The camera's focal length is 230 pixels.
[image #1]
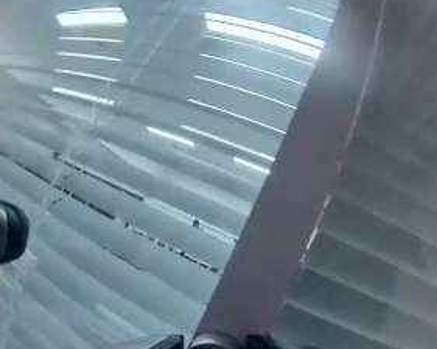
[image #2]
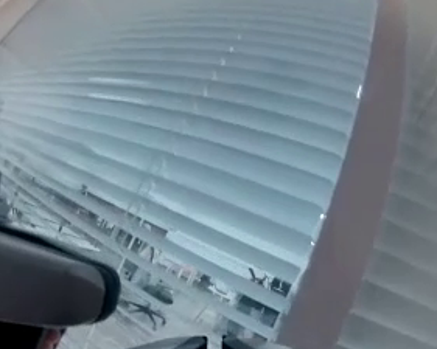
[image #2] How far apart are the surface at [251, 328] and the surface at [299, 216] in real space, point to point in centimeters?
9.9
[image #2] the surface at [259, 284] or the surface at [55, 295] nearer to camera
surface at [55, 295]
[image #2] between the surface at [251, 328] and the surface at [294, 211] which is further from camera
surface at [294, 211]
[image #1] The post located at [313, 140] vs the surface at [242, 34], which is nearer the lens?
post located at [313, 140]
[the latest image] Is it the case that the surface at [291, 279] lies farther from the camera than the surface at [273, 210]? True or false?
false
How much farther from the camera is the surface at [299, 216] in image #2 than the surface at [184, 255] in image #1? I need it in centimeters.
3.0
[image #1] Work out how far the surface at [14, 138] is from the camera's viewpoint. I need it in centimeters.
22.4
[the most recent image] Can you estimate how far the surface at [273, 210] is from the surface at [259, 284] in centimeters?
6.3
